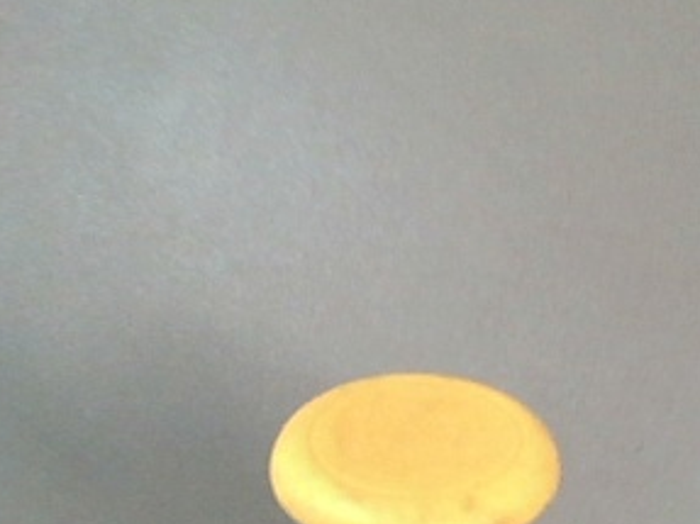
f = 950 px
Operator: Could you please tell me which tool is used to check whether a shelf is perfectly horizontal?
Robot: A spirit level
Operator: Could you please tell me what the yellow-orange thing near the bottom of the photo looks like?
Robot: A smooth, rounded disc
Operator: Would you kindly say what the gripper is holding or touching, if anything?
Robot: No gripper can be seen in the photo, so I can't see it holding or touching anything.
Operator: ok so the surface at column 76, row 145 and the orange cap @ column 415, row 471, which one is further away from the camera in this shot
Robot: the surface at column 76, row 145
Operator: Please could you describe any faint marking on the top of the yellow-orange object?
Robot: A faint ring near its edge
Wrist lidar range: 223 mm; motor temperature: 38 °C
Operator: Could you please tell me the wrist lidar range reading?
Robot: 223 mm
